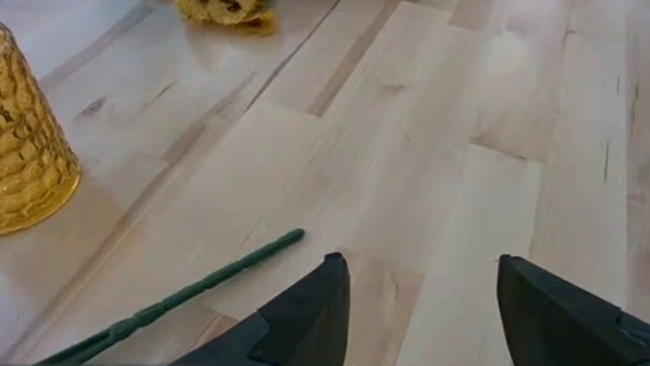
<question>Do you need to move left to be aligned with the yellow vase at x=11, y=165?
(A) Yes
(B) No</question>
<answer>A</answer>
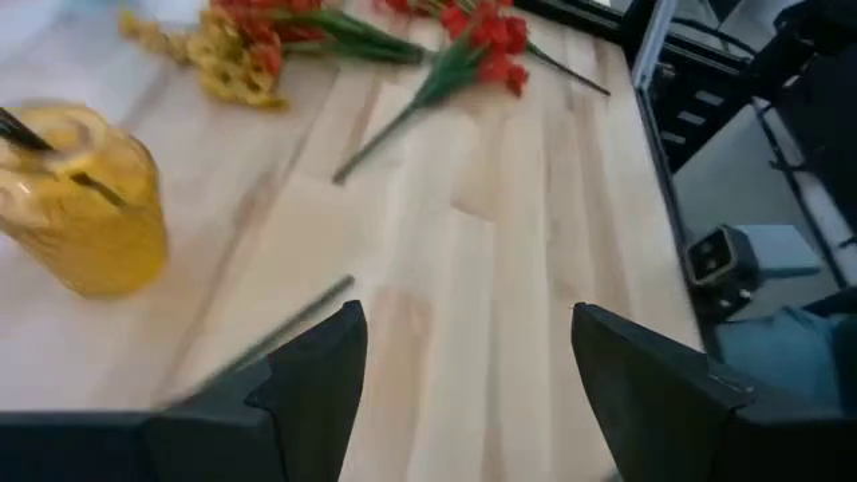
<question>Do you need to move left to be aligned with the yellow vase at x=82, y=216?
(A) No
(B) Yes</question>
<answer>B</answer>
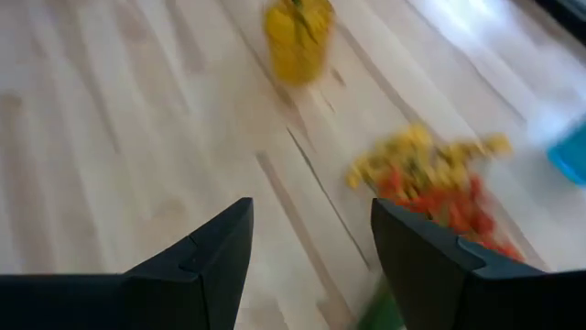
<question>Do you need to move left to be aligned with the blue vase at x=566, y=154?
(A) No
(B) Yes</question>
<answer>A</answer>
